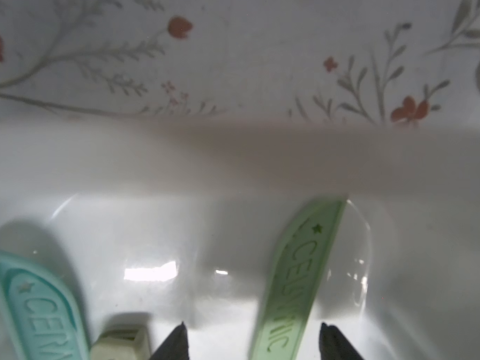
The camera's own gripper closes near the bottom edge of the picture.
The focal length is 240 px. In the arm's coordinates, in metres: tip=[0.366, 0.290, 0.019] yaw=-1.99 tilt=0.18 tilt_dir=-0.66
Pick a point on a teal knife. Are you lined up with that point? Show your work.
Teal knife: at (39, 325)
Spot straight below the gripper: (260, 332)
Offset right in the image: about -0.080 m
Offset up in the image: about 0.013 m
Image right, in the arm's axes = (cos(yaw), sin(yaw)) = (cos(-1.99), sin(-1.99)) = (-0.407, -0.913)
Image up, in the arm's axes = (-sin(yaw), cos(yaw)) = (0.913, -0.407)
Move = offset right * image right + offset up * image up = -0.080 * (-0.407, -0.913) + 0.013 * (0.913, -0.407) = (0.044, 0.068) m
Target = tip + move = (0.366, 0.290) + (0.044, 0.068) = (0.410, 0.358) m
Distance to move = sqrt(0.044^2 + 0.068^2) = 0.081 m
Lined up (within 0.02 m)? 0.081 >= 0.02, so no
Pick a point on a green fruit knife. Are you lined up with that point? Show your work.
Green fruit knife: at (293, 289)
Spot straight below the gripper: (260, 332)
Offset right in the image: about 0.013 m
Offset up in the image: about 0.019 m
Image right, in the arm's axes = (cos(yaw), sin(yaw)) = (cos(-1.99), sin(-1.99)) = (-0.407, -0.913)
Image up, in the arm's axes = (-sin(yaw), cos(yaw)) = (0.913, -0.407)
Move = offset right * image right + offset up * image up = 0.013 * (-0.407, -0.913) + 0.019 * (0.913, -0.407) = (0.012, -0.020) m
Target = tip + move = (0.366, 0.290) + (0.012, -0.020) = (0.378, 0.270) m
Distance to move = sqrt(0.012^2 + (-0.020)^2) = 0.023 m
Lined up (within 0.02 m)? 0.023 >= 0.02, so no
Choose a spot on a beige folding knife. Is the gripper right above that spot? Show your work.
Beige folding knife: at (123, 347)
Spot straight below the gripper: (260, 332)
Offset right in the image: about -0.053 m
Offset up in the image: about -0.001 m
Image right, in the arm's axes = (cos(yaw), sin(yaw)) = (cos(-1.99), sin(-1.99)) = (-0.407, -0.913)
Image up, in the arm's axes = (-sin(yaw), cos(yaw)) = (0.913, -0.407)
Move = offset right * image right + offset up * image up = -0.053 * (-0.407, -0.913) + (-0.001) * (0.913, -0.407) = (0.021, 0.049) m
Target = tip + move = (0.366, 0.290) + (0.021, 0.049) = (0.387, 0.339) m
Distance to move = sqrt(0.021^2 + 0.049^2) = 0.053 m
Lined up (within 0.02 m)? 0.053 >= 0.02, so no
